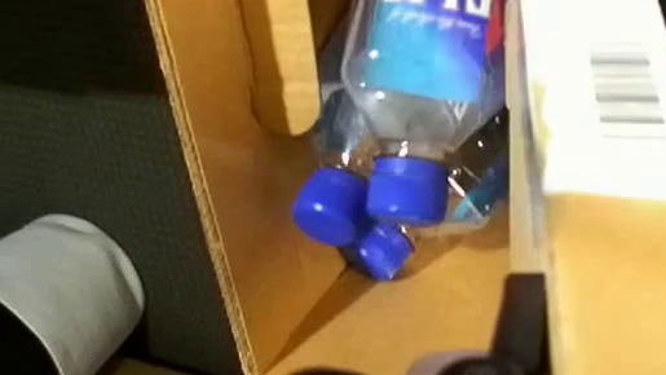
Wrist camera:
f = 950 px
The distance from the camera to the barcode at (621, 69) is 176 millimetres.
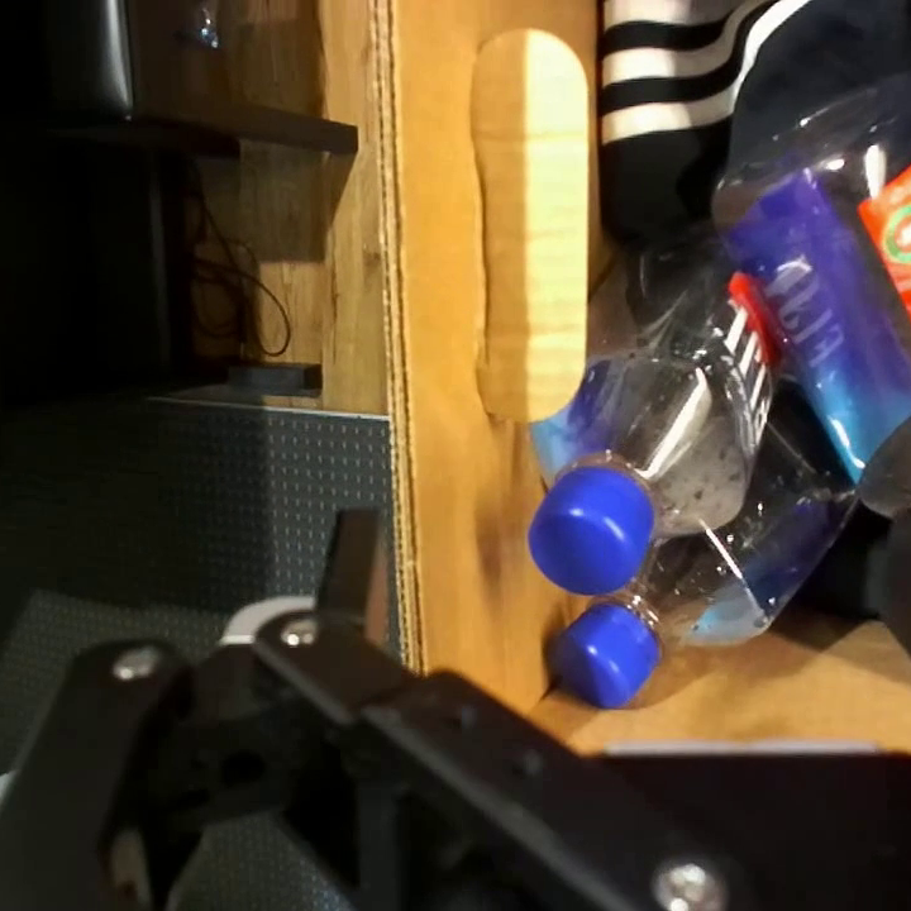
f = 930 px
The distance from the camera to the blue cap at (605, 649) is 292 millimetres.
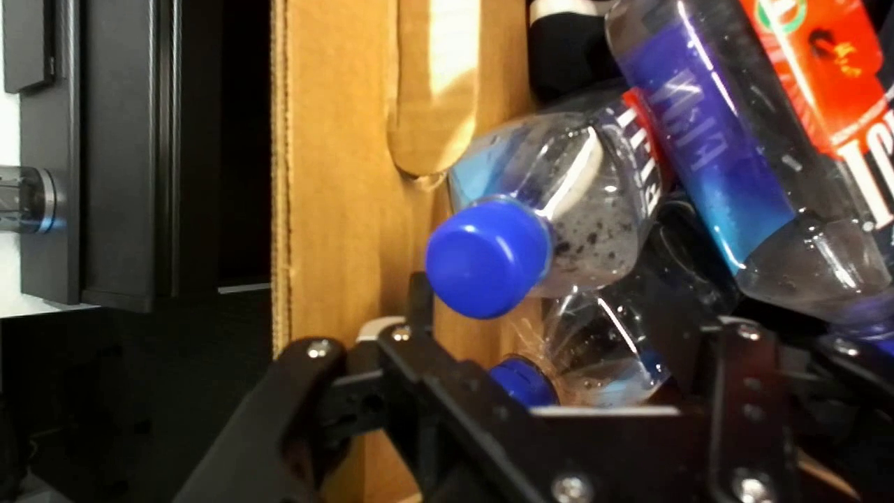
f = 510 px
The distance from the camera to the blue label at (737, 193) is 189 millimetres.
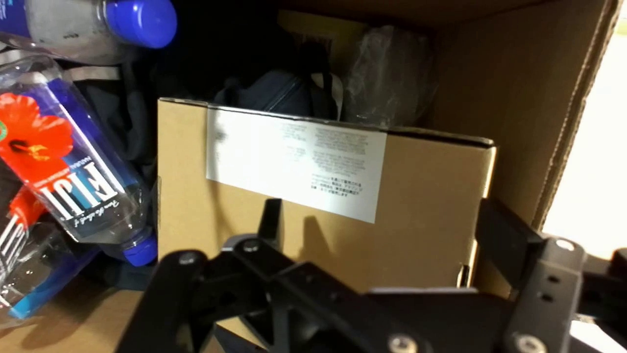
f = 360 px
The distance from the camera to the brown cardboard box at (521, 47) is 184 millimetres.
